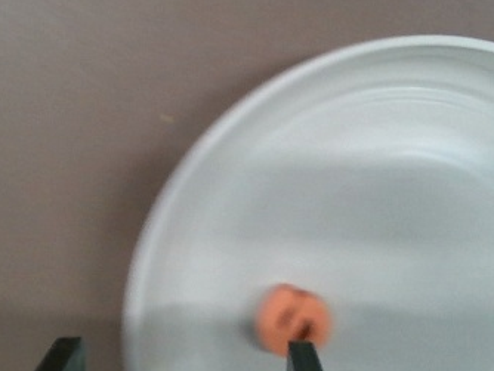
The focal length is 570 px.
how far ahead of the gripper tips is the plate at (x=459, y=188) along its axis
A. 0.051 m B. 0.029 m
A. 0.051 m
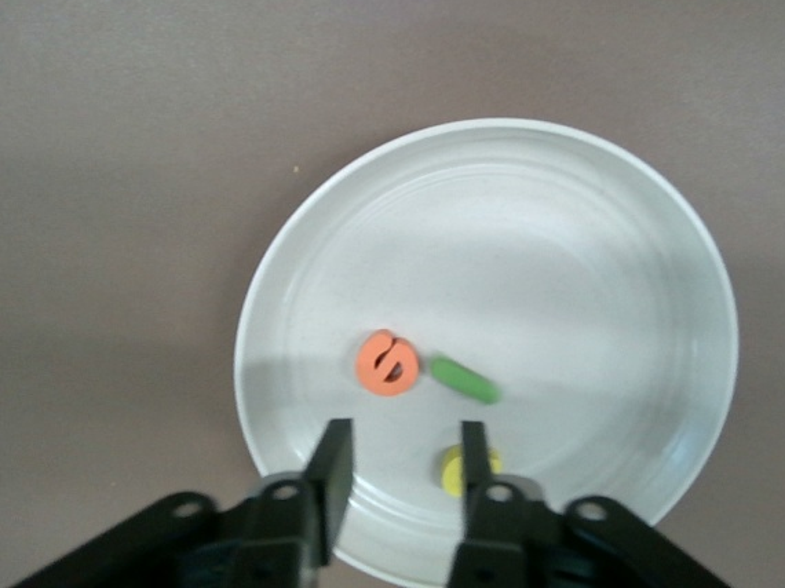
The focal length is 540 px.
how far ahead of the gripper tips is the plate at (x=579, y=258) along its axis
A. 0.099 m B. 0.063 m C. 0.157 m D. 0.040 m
B. 0.063 m
